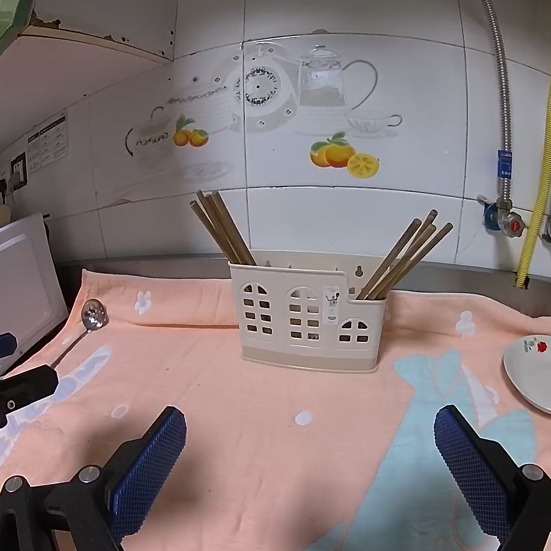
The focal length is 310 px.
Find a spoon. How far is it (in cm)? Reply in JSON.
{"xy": [95, 314], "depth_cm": 50.7}
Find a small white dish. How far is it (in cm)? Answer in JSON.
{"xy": [550, 371], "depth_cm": 36.3}
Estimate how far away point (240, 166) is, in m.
0.42
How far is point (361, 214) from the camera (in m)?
0.44
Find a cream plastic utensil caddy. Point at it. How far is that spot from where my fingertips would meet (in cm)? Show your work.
Where the fingertips would meet: pixel (310, 407), depth ≈ 12.9 cm
Cream plastic utensil caddy: pixel (298, 317), depth ≈ 37.9 cm
Forward = object depth - fingertip depth = 37.9 - 12.9 = 25.0 cm
Right of the fingertips ≈ -1.2 cm
Down from the fingertips ≈ -4.2 cm
Distance = √(forward² + right² + down²) = √(25.0² + (-1.2)² + (-4.2)²) = 25.4 cm
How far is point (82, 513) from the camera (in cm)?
4.5
